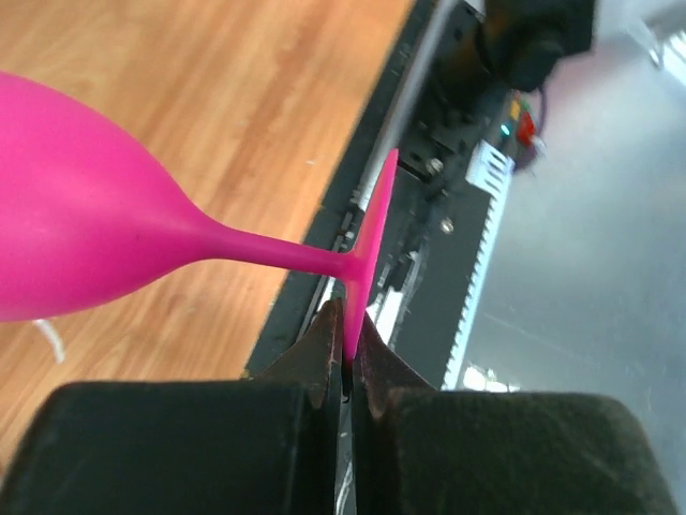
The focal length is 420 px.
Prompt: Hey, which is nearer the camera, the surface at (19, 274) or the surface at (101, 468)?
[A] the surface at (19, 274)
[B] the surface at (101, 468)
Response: B

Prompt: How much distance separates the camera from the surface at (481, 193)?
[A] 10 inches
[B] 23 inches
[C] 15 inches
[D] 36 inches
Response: C

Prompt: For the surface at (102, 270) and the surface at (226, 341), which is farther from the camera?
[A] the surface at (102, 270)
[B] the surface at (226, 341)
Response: B

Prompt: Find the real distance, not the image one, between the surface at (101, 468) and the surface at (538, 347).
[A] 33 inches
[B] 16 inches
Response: B

